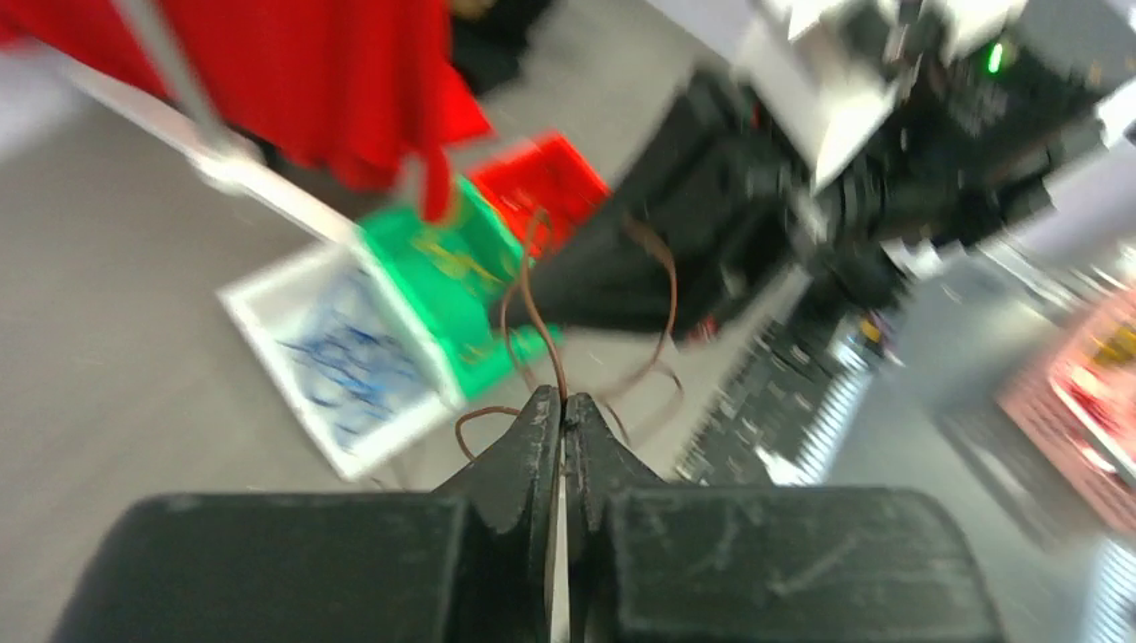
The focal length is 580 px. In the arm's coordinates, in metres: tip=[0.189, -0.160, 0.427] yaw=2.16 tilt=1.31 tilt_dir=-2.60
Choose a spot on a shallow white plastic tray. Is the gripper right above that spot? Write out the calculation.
Shallow white plastic tray: pixel (269, 300)
Going straight down, the gripper lands at: (472, 533)
Offset right in the picture ≈ -0.192 m
Offset up in the picture ≈ 0.182 m
Picture right, in the arm's axes = (cos(yaw), sin(yaw)) = (cos(2.16), sin(2.16)) = (-0.556, 0.831)
Picture up, in the arm's axes = (-sin(yaw), cos(yaw)) = (-0.831, -0.556)
Move = offset right × picture right + offset up × picture up = -0.192 × (-0.556, 0.831) + 0.182 × (-0.831, -0.556) = (-0.044, -0.261) m
Target = tip + move = (0.189, -0.160) + (-0.044, -0.261) = (0.145, -0.421) m
Length of the move = √((-0.044)² + (-0.261)²) = 0.265 m
Lined up (within 0.02 m)? 0.265 ≥ 0.02, so no
